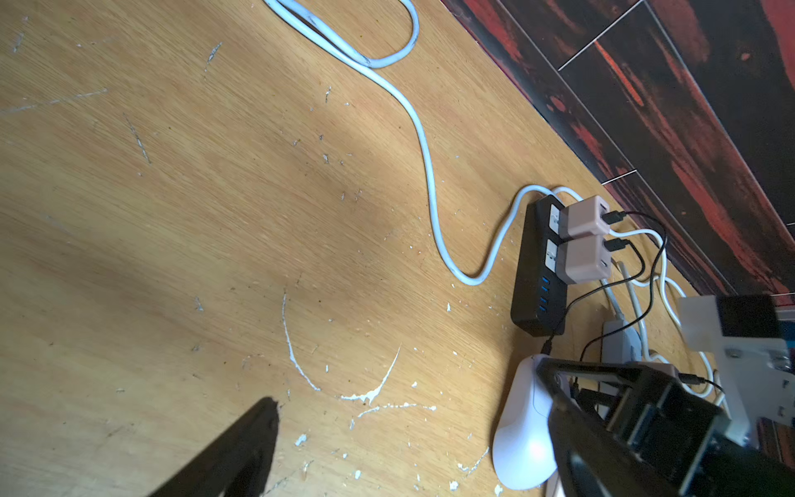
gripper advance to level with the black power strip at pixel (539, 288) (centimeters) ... 18.0
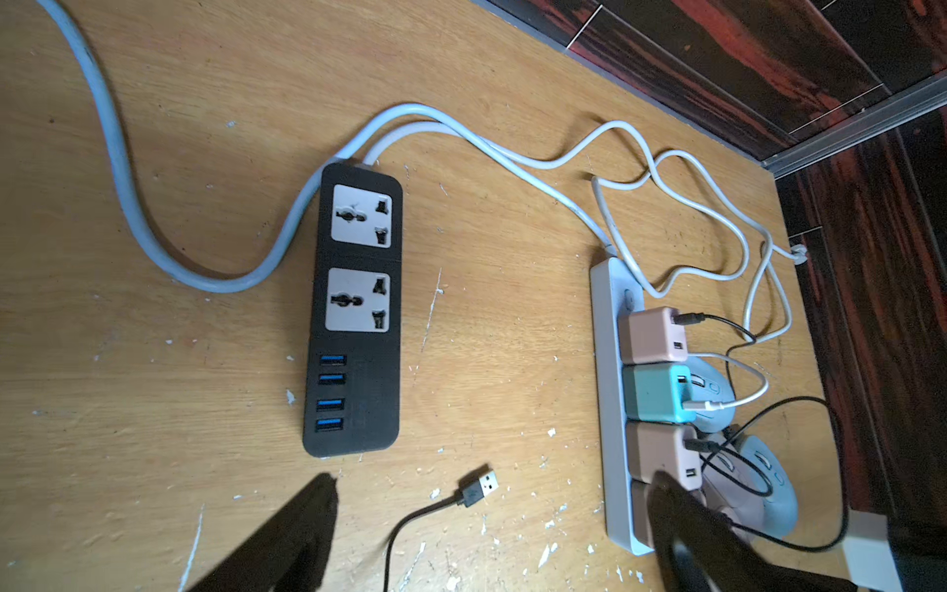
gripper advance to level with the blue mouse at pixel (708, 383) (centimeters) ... 19.4
